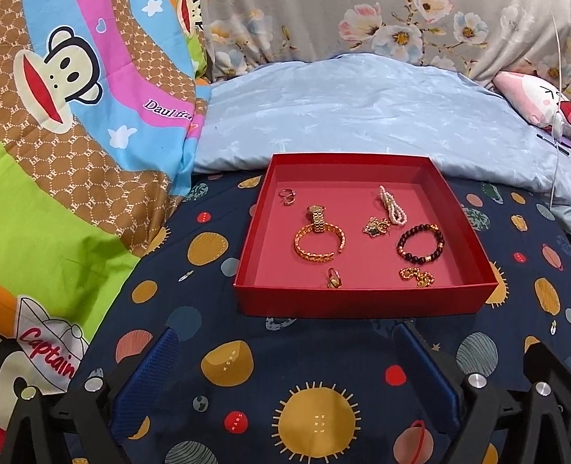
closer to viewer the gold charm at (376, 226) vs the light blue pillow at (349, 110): the gold charm
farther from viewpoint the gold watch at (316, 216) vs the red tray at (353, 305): the gold watch
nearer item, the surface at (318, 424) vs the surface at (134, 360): the surface at (134, 360)
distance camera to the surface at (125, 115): 43.2 cm
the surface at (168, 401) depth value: 19.0 cm
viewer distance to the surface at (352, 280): 27.6 cm
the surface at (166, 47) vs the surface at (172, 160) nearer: the surface at (172, 160)
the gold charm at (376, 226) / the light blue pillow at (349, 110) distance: 36.8 cm
